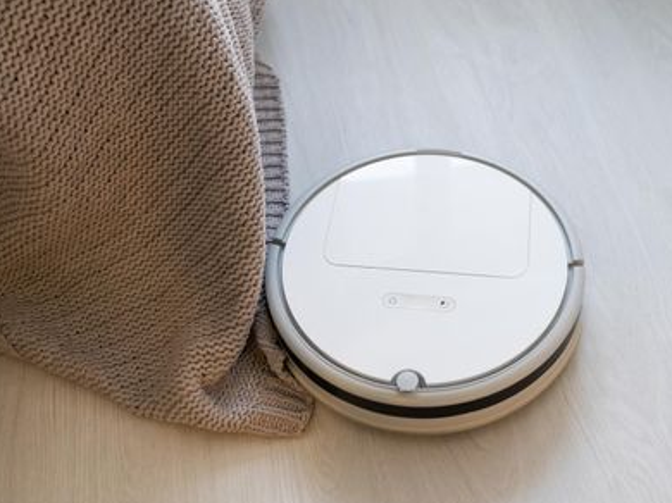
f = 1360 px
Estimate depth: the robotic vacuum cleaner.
4.9 feet
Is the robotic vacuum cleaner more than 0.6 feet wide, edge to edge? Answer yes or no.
yes
